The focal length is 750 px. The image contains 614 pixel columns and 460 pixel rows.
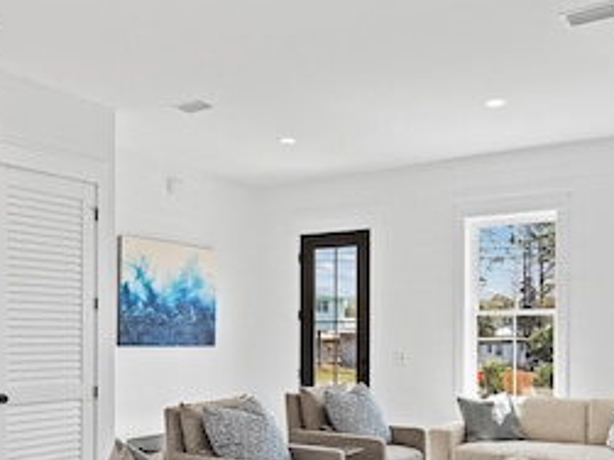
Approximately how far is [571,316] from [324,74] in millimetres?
2767

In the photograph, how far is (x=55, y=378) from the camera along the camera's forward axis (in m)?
4.68

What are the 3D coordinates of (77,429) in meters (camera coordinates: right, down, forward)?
(-1.47, 1.29, 4.76)

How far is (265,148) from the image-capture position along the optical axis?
6213mm

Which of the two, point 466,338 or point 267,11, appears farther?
point 466,338

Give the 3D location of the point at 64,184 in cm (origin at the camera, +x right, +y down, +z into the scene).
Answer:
(-152, -26, 490)

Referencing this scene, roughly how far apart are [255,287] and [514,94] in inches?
144

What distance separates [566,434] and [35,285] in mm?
3778

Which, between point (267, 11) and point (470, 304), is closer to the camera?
point (267, 11)

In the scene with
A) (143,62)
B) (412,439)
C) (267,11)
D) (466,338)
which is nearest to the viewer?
(267,11)

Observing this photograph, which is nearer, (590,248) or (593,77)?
(593,77)

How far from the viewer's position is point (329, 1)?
3.56 m

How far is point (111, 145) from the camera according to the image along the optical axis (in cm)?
524

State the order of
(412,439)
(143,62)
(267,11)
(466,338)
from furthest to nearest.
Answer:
(466,338)
(412,439)
(143,62)
(267,11)

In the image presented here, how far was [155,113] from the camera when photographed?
535 cm

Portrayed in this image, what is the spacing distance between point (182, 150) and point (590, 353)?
11.9ft

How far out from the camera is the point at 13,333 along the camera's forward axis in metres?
4.47

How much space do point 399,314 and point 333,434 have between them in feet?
6.67

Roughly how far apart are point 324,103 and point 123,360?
272cm

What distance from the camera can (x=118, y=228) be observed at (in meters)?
6.30

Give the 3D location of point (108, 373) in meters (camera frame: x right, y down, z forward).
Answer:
(-1.32, 0.97, 4.99)

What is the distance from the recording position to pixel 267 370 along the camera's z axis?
7419 millimetres

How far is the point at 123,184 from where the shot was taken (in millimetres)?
6370
